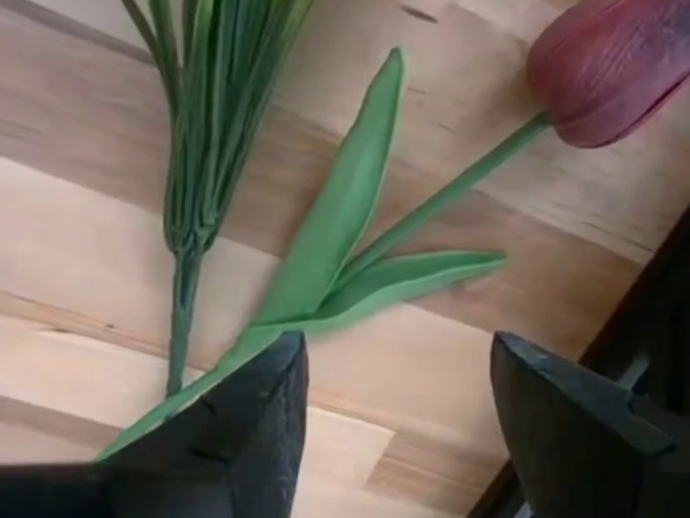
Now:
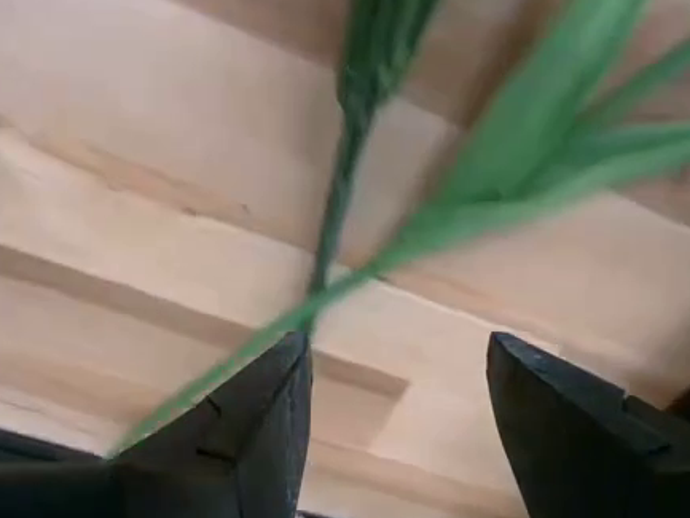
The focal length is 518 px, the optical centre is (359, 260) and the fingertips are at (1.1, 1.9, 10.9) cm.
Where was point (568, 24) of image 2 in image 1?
[331, 195]
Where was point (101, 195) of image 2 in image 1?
out of view
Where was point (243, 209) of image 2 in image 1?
[105, 327]
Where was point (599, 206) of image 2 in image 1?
[399, 315]
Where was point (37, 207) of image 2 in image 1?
out of view
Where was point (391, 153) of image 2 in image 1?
[224, 280]
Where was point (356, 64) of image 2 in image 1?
[177, 225]
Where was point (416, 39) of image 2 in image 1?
[223, 203]
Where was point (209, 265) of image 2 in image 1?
[78, 374]
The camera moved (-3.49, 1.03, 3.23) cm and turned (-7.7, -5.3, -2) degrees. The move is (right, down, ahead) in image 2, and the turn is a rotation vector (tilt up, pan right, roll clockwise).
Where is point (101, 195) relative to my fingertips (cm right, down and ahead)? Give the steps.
In image 1: out of view, so can't triangulate
Depth ≈ 14.5 cm
Right of the camera = (x - centre x) × depth / focal length = (101 - 359) × 14.5 / 518 = -7.2 cm
Down from the camera = (y - centre y) × depth / focal length = (195 - 260) × 14.5 / 518 = -1.8 cm
From the fingertips = (right, down, depth) - fingertips = (-7.2, -1.8, 14.5) - (1.1, 1.9, 10.9) = (-8.3, -3.7, 3.6) cm
Is that point where the fingertips would close? no
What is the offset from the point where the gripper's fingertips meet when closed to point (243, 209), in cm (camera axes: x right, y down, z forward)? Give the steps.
In image 1: (105, 327)
Lens distortion: small
With the camera's turn undone = (105, 327) rotated by (7.7, 5.3, 2) degrees = (163, 248)
Shift in x = 163 - 243 = -80 px
Pixels from centre = 163 - 359 = -196 px
Depth = (focal length × move right - pixels from centre × move ahead) / shift = (518 × (-3.49) - (-196) × 3.23) / (-80) = (-1807.82 - (-633.08)) / (-80) = -1174.74 / (-80) = 14.7 cm
Right of the camera = (x - centre x) × depth / focal length = (243 - 359) × 14.7 / 518 = -3.3 cm
Down from the camera = (y - centre y) × depth / focal length = (209 - 260) × 14.7 / 518 = -1.4 cm
From the fingertips = (right, down, depth) - fingertips = (-3.3, -1.4, 14.7) - (1.1, 1.9, 10.9) = (-4.4, -3.3, 3.8) cm
Is that point where the fingertips would close? no
